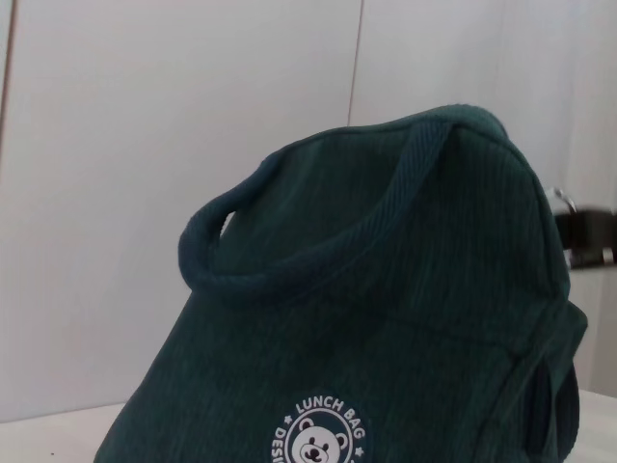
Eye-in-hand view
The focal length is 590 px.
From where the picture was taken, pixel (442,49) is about 80.3 centimeters away.
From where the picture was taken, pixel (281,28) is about 58.5 centimeters away.
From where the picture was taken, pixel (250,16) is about 55.5 centimeters away.
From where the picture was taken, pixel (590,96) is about 124.1 centimeters away.
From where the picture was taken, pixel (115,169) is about 46.9 centimeters away.
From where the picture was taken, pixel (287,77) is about 59.8 centimeters away.
